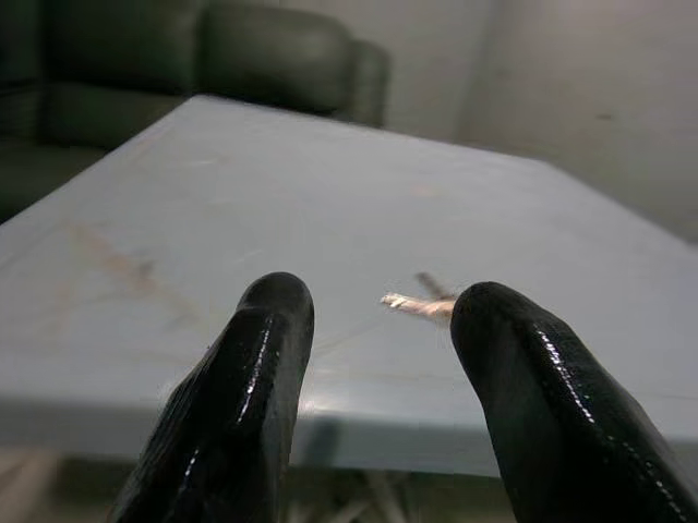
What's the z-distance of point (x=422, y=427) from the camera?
22.7 cm
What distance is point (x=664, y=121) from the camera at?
86.0 cm
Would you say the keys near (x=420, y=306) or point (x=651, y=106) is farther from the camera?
Point (x=651, y=106)
